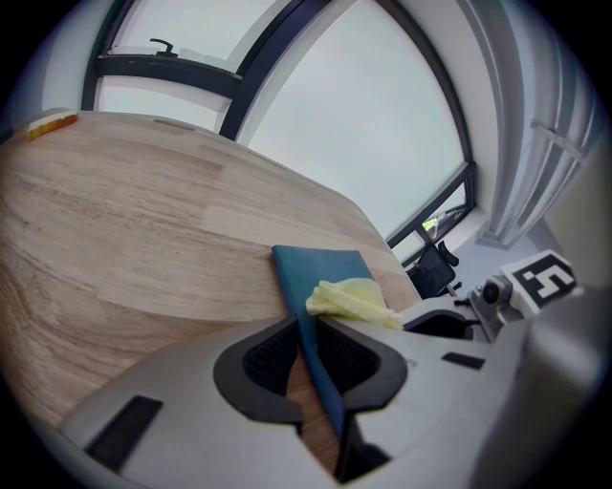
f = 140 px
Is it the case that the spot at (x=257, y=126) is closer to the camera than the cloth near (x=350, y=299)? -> no
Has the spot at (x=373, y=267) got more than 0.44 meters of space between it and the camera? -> no
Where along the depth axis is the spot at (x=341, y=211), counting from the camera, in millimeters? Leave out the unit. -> 391
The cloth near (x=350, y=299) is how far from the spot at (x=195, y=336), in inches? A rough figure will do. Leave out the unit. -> 4
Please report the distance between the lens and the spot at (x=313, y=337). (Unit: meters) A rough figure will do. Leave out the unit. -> 0.10
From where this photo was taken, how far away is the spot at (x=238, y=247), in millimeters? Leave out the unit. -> 127
